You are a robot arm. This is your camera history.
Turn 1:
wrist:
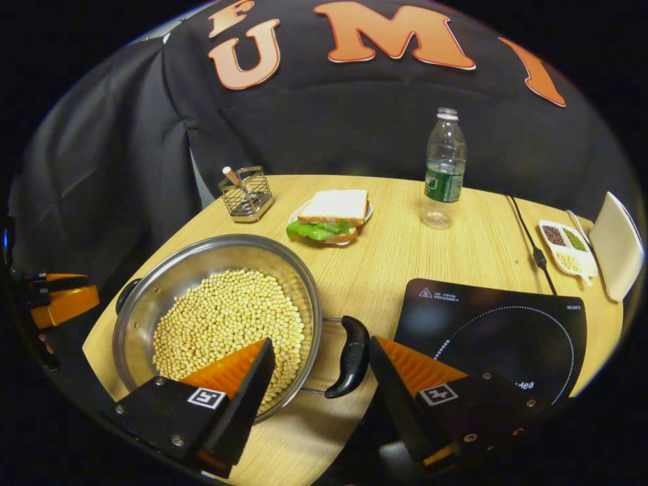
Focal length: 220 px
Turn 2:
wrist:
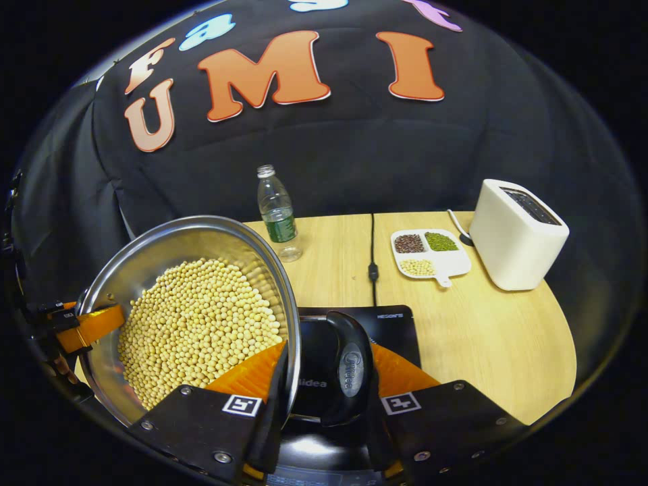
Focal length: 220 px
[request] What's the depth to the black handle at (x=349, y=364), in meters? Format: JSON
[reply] {"answer_m": 0.096}
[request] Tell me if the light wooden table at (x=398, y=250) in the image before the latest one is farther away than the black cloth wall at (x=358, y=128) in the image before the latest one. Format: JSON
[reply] {"answer": false}
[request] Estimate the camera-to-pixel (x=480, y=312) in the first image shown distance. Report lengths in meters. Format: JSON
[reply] {"answer_m": 0.153}
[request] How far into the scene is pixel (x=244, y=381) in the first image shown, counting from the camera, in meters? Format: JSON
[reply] {"answer_m": 0.082}
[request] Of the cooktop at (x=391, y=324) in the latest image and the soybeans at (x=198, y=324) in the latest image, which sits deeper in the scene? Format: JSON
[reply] {"answer": "cooktop"}
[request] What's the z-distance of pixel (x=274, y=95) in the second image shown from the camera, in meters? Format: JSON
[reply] {"answer_m": 0.422}
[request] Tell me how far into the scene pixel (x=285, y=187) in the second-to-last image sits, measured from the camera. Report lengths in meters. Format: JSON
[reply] {"answer_m": 0.539}
